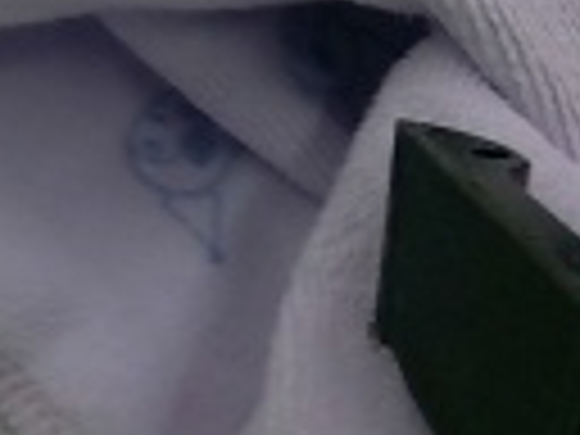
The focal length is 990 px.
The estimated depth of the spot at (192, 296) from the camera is 13.7 cm.
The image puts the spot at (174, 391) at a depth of 13.6 cm.
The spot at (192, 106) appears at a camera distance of 15.2 cm.
